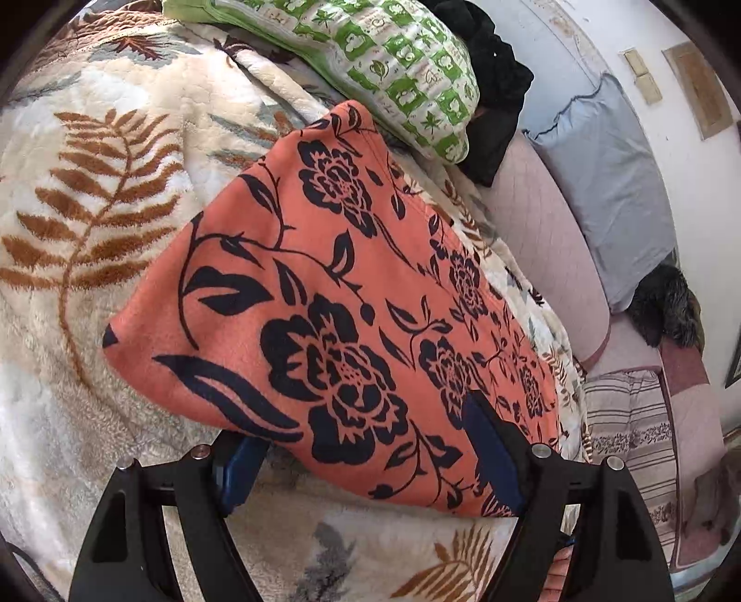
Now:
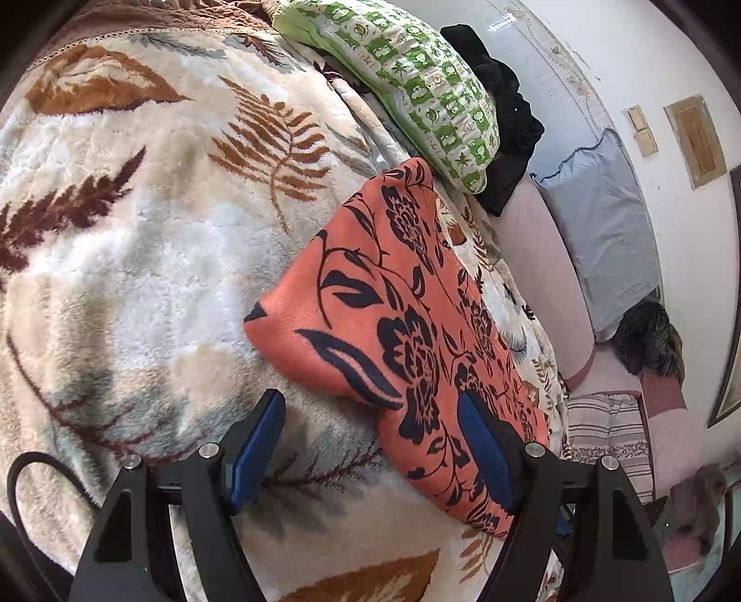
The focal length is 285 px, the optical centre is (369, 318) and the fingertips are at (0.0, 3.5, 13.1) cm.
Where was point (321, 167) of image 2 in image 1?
[168, 197]
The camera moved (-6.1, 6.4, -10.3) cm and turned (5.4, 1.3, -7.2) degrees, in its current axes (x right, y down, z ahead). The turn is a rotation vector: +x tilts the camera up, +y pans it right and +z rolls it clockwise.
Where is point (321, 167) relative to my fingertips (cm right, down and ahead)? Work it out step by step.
Match in image 1: (168, 197)
Lens distortion: too large to triangulate
Depth by eye ≈ 22.3 cm
Right of the camera ≈ -4.2 cm
Down from the camera ≈ -13.3 cm
From the fingertips = (right, down, depth) − fingertips = (-4.2, -13.3, 22.3) − (0.0, 3.5, 13.1) = (-4.2, -16.8, 9.2) cm
Is that point where the fingertips would close? no
